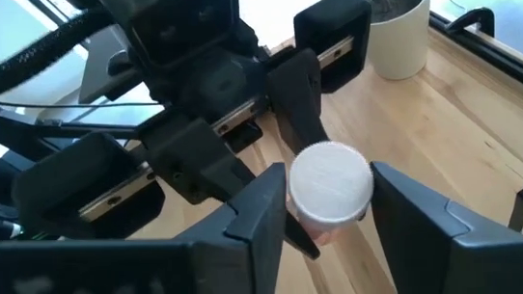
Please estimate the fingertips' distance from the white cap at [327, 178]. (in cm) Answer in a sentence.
The white cap at [327, 178] sits 0.7 cm from the gripper's fingertips.
